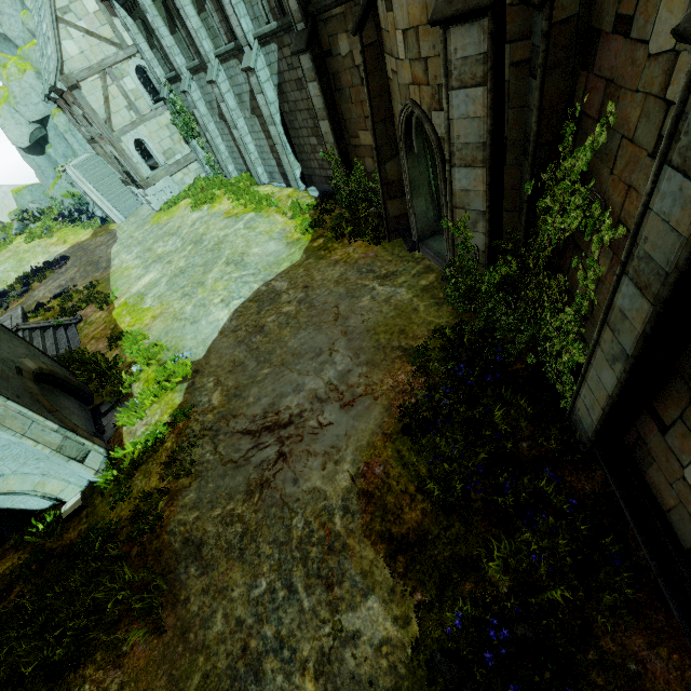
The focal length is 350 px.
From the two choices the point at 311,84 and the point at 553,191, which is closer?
the point at 553,191

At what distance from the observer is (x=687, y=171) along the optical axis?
8.82 feet

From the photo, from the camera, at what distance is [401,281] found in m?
10.0

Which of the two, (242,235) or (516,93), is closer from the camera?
(516,93)

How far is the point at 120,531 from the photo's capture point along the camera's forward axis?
700 centimetres

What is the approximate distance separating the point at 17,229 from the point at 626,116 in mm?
40961

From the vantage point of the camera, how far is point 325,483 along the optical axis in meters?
6.59

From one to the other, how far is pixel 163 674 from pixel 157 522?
7.76 feet

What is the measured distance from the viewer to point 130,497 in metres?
7.45

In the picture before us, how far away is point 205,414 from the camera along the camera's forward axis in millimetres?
8656

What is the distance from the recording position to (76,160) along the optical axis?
93.0 ft

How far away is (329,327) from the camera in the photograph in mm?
9523

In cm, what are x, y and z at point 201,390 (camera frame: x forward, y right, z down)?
(920, -384, 119)

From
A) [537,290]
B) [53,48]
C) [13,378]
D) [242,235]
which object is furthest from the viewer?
[53,48]

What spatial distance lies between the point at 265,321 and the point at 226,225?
26.4ft

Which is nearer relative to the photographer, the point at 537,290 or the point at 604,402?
the point at 604,402

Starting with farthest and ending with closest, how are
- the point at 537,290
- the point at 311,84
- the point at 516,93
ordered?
1. the point at 311,84
2. the point at 537,290
3. the point at 516,93

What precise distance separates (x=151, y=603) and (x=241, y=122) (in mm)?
19011

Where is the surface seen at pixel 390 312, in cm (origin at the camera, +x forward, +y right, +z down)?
(919, 119, -88)

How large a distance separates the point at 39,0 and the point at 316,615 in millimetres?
31372

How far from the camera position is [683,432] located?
391cm

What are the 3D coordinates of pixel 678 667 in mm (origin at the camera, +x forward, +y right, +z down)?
(3805, 3668, 3549)

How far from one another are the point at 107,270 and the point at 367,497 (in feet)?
66.7
